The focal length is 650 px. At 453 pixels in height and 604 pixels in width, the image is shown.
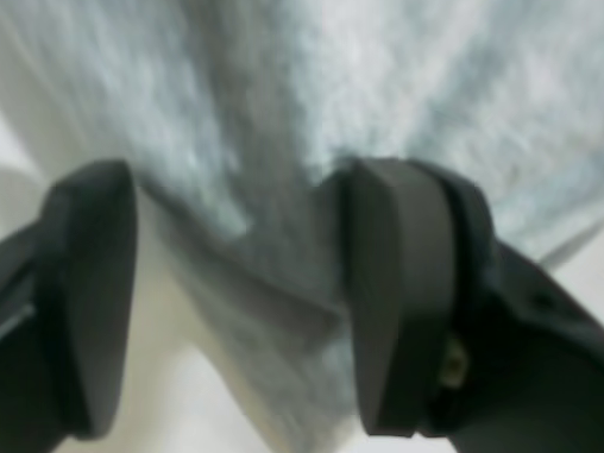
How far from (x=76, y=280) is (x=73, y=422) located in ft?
0.07

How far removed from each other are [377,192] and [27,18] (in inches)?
2.76

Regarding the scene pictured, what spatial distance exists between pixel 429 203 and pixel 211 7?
5.6 cm

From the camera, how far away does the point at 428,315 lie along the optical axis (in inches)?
3.23

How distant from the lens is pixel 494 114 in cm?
14.1

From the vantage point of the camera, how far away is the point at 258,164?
116mm

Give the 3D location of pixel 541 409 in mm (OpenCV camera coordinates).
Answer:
(28, 21, 77)

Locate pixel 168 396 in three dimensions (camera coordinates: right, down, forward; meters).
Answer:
(-0.031, 0.039, 0.146)

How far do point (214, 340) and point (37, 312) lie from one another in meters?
0.07

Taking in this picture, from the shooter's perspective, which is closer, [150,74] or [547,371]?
[547,371]

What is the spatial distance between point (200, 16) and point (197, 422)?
9.0cm

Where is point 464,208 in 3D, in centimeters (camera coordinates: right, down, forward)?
(2.1, -0.2, 8.7)

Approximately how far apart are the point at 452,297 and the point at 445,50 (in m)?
0.07

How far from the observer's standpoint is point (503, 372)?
8.2 cm

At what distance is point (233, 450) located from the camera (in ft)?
0.49

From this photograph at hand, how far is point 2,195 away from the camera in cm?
13.4

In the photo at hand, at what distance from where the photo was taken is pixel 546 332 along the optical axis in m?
0.08

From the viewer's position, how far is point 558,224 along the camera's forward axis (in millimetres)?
145

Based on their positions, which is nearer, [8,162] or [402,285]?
[402,285]

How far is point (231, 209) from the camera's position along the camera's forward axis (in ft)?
0.39

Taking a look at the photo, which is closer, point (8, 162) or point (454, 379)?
point (454, 379)
